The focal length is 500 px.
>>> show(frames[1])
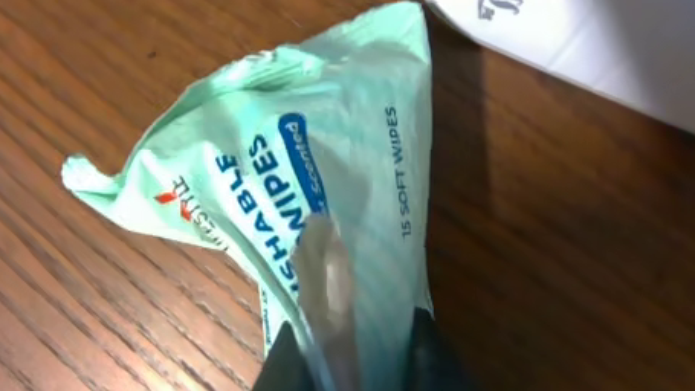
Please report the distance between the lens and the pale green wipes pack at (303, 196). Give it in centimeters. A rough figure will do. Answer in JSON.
{"estimate_cm": 8}
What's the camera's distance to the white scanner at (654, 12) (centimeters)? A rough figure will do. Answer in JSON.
{"estimate_cm": 8}
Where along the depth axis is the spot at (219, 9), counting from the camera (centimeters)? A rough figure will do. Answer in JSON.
{"estimate_cm": 12}
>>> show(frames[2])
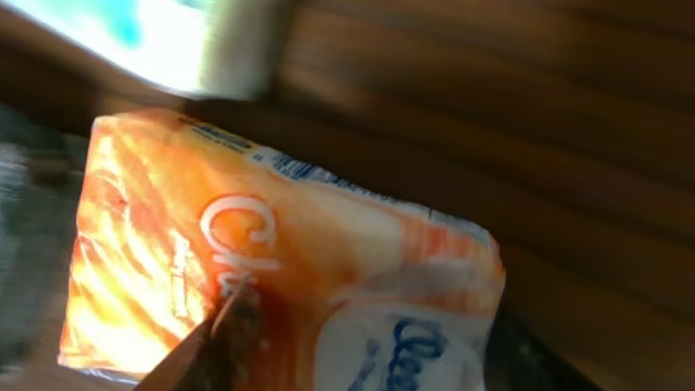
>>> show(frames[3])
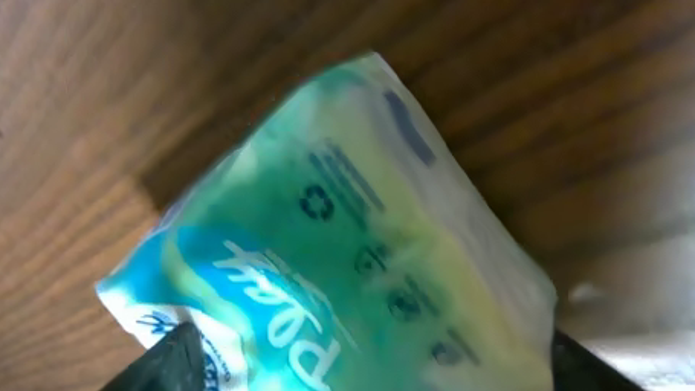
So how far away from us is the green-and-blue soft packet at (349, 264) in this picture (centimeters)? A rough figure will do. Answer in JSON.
{"estimate_cm": 8}
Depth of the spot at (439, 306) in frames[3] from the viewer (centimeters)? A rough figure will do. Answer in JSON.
{"estimate_cm": 7}
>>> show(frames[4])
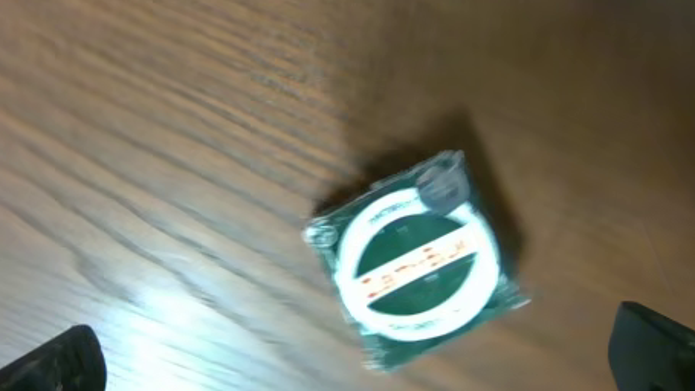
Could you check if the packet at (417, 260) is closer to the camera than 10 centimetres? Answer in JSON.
{"estimate": false}
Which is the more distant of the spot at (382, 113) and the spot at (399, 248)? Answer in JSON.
{"estimate": "spot at (382, 113)"}
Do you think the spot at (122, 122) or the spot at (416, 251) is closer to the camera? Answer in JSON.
{"estimate": "spot at (416, 251)"}
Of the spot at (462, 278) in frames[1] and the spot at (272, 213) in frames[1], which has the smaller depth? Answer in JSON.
{"estimate": "spot at (272, 213) in frames[1]"}
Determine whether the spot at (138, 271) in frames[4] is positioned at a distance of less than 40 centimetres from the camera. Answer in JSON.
{"estimate": true}
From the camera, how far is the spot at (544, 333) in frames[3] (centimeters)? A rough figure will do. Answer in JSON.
{"estimate_cm": 8}
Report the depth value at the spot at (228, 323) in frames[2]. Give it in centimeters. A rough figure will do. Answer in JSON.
{"estimate_cm": 9}
